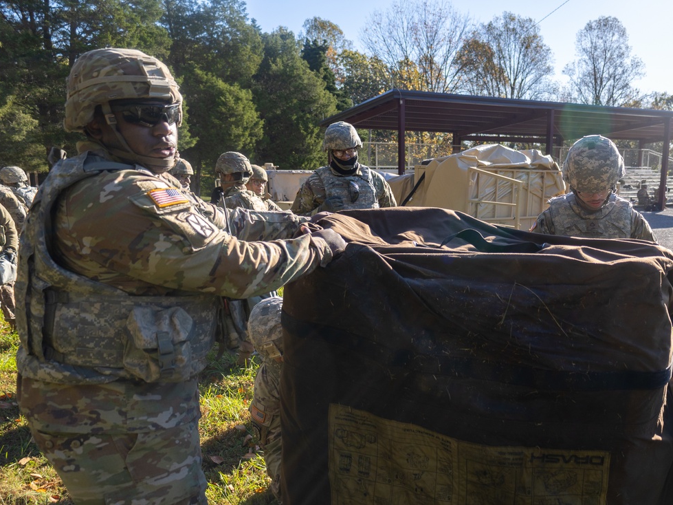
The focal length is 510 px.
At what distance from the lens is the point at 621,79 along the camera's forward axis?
120 ft

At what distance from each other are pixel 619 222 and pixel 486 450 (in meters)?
2.36

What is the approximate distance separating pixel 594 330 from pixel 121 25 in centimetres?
2546

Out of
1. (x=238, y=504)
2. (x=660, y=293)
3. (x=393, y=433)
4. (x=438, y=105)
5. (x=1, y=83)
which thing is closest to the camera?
(x=660, y=293)

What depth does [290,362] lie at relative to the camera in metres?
1.97

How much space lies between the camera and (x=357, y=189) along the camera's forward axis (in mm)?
5172

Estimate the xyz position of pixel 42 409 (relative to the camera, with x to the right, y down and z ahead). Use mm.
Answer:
(-1033, 553, 1795)

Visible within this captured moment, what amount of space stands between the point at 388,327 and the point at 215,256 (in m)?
0.61

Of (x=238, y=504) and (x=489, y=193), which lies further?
(x=489, y=193)

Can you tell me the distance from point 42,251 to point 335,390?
111cm

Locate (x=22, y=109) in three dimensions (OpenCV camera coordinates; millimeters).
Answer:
(-11530, -5236, 18726)

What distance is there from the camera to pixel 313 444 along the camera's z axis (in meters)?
1.89

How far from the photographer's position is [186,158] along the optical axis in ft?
94.0

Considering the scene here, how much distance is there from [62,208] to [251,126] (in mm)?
29552

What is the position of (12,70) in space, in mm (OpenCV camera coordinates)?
(-12365, -6930, 19445)

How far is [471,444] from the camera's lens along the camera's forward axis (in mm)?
1552

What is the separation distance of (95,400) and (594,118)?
67.2 ft

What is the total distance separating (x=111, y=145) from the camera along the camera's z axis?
73.8 inches

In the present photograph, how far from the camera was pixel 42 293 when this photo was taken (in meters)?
1.76

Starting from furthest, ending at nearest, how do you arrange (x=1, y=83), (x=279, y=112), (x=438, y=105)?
(x=279, y=112), (x=1, y=83), (x=438, y=105)

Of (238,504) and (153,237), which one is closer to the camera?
(153,237)

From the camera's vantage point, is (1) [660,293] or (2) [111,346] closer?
(1) [660,293]

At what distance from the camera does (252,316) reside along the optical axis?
243 centimetres
